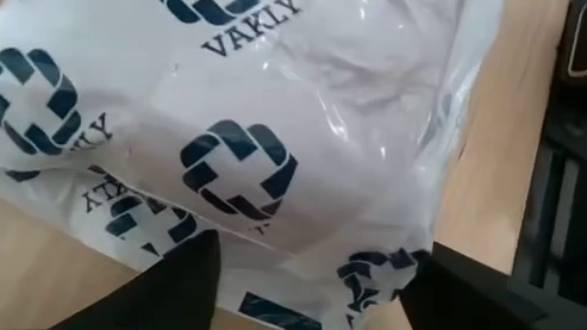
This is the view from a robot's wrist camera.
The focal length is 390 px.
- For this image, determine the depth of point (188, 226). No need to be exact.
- Depth: 87 mm.
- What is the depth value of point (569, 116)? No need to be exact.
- About 141 mm from the camera.
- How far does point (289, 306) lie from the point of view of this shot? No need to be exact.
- 91 mm or so.
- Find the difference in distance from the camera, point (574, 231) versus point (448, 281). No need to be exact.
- Just about 51 mm.
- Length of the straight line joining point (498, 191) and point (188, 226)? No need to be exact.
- About 94 mm.
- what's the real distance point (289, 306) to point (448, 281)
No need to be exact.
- About 36 mm apart.
